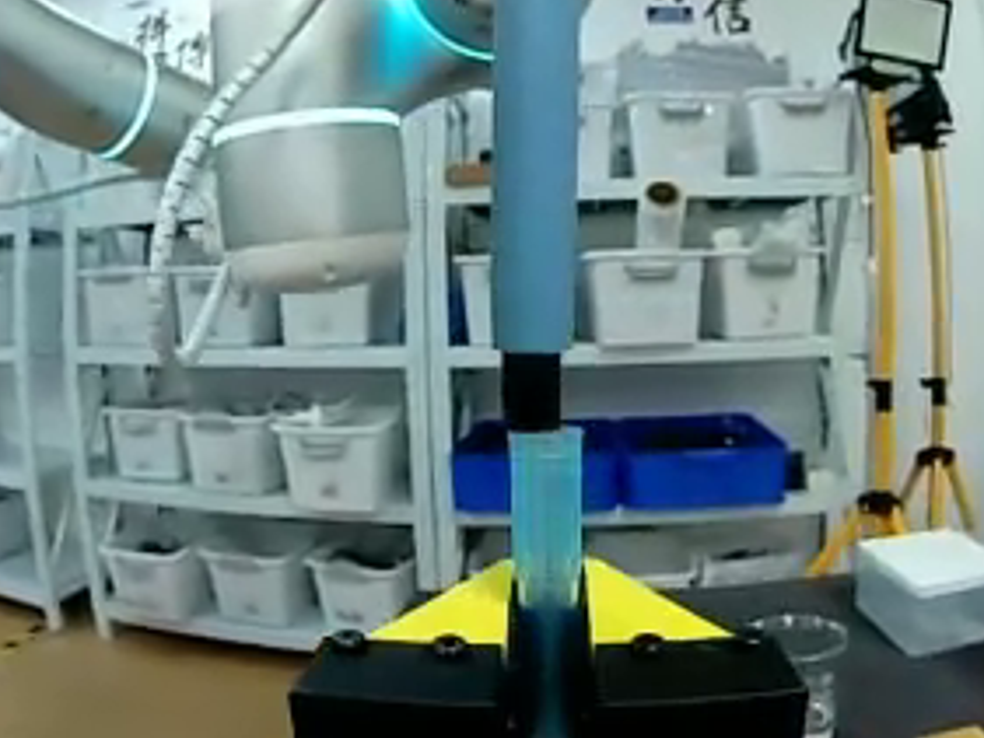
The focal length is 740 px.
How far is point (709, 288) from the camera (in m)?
1.919
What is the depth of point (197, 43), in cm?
249.4
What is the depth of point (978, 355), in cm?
227.6
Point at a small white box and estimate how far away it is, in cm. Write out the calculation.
Position in the image: (684, 131)
Edges: (632, 136), (730, 136)
Size in the image = 730 - 632 = 98 px
Actual size ≈ 26.0 cm
Depth = focal length × actual size / size in the image = 740 × 26.0 / 98 = 196.3 cm
